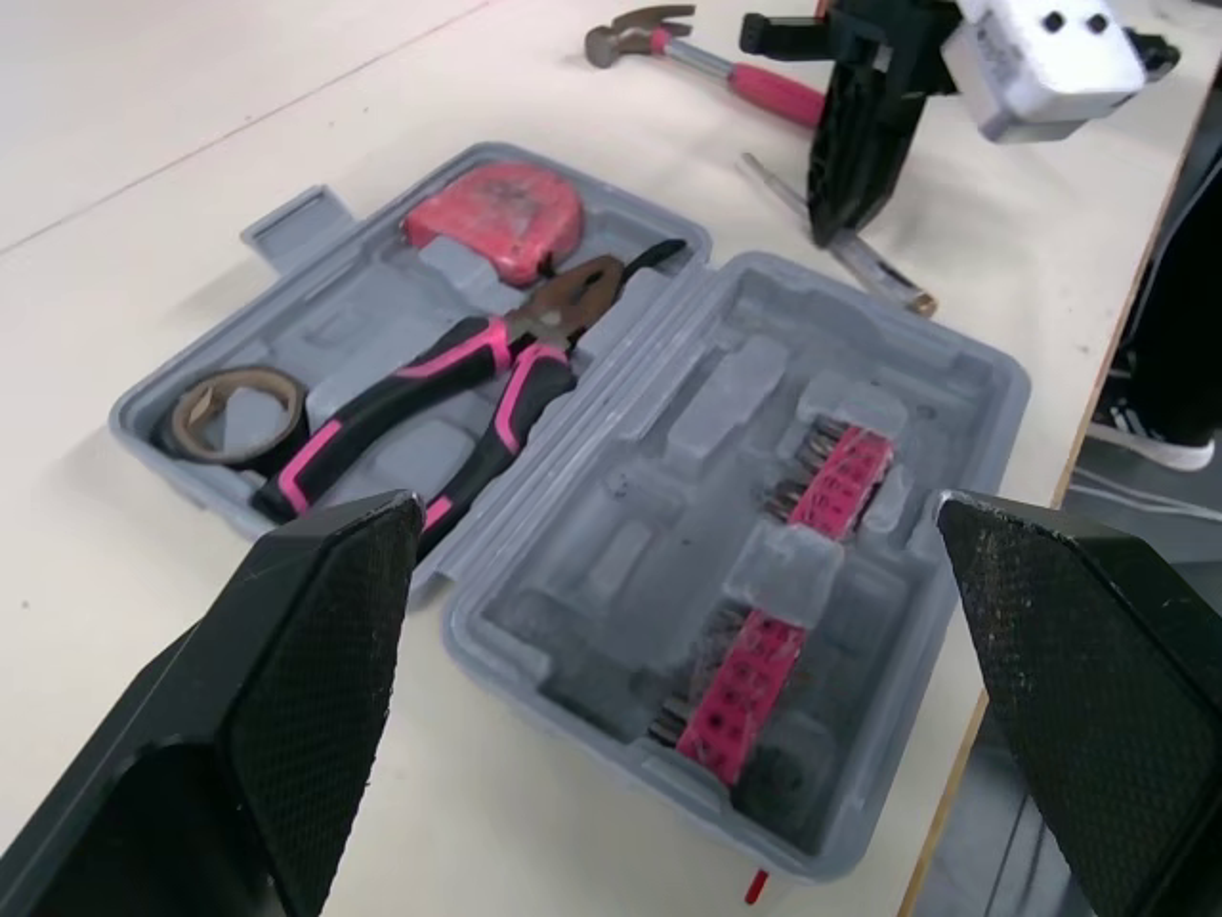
1. Please work out how wide the tape roll is. No need to be exact.
Around 44 millimeters.
2. How far are the pliers at pixel (527, 344) and the grey tool case at pixel (596, 568) from each other? No need to be exact.
Around 90 millimeters.
3. What is the depth value of the pliers? No need to be exact.
Around 272 millimeters.
